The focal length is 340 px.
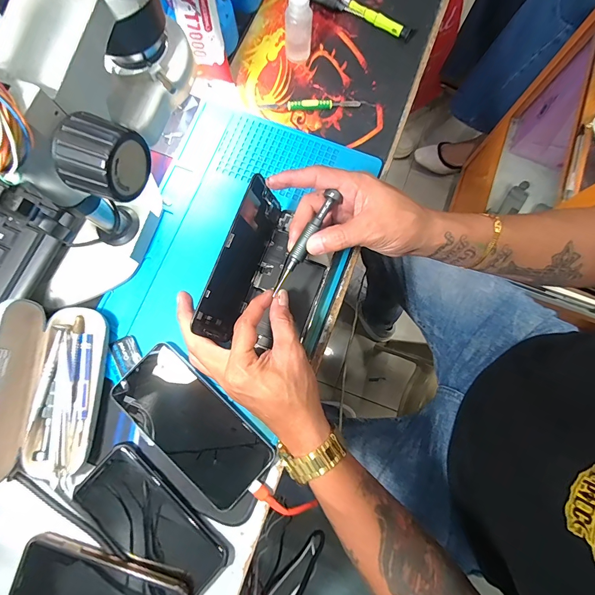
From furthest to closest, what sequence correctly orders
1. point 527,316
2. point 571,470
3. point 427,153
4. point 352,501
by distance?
point 427,153 > point 527,316 > point 571,470 > point 352,501

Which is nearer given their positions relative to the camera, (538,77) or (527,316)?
(527,316)

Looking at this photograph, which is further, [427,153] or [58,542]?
[427,153]

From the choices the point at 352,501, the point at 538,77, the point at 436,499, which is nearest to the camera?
the point at 352,501

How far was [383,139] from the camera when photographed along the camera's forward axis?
409mm

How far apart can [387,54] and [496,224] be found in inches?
10.46

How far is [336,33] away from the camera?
431 millimetres

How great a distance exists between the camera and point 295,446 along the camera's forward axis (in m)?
0.29

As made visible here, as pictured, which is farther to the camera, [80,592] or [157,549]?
[157,549]

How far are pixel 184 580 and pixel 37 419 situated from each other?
0.677 feet

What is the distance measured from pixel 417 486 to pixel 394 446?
0.191 feet

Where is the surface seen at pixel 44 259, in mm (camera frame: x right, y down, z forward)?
(-252, -38, 337)

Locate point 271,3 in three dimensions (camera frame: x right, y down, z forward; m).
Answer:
(-0.034, -0.381, 0.439)

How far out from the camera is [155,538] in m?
0.39

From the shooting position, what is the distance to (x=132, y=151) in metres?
0.24

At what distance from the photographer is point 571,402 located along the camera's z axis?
376 mm

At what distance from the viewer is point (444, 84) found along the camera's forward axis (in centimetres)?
119.0

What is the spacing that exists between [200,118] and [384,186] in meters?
0.25

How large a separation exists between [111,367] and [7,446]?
0.346ft

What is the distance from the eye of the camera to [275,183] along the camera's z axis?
0.995 feet

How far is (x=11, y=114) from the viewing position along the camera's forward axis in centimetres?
19.3

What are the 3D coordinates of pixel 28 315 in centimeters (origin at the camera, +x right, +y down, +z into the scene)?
(-26.3, 1.7, 33.2)

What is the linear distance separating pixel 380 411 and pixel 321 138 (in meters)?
0.86
